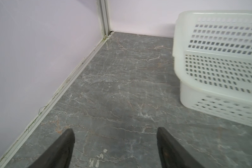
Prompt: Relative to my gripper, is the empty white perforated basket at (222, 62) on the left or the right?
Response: right

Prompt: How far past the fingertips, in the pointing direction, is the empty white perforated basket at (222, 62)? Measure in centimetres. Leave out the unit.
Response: 20.7

